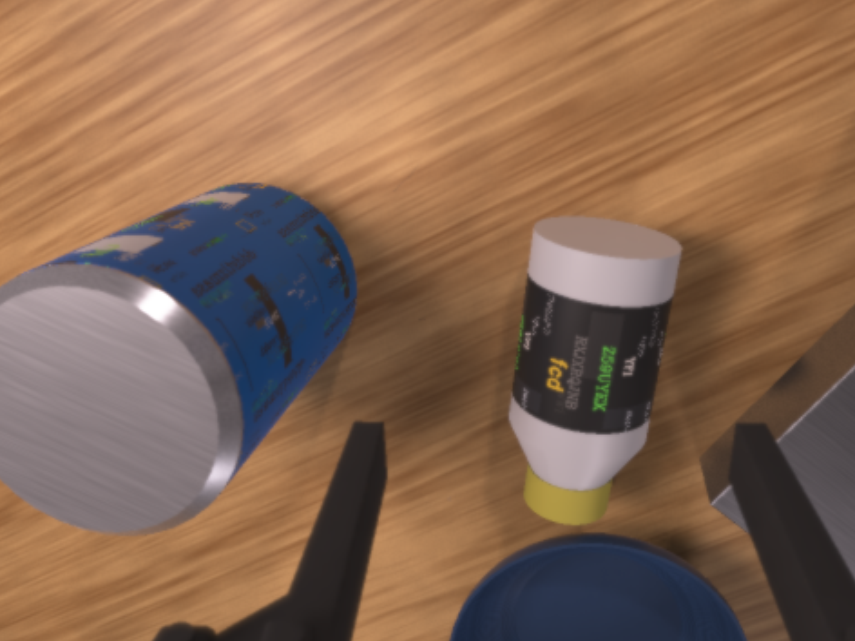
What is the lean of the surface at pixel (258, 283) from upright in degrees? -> 0
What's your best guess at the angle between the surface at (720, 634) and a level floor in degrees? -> 46
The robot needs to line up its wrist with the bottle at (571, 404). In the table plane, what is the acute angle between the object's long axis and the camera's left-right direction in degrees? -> 85
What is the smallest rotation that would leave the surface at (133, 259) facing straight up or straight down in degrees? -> 90
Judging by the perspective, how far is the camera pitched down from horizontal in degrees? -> 66
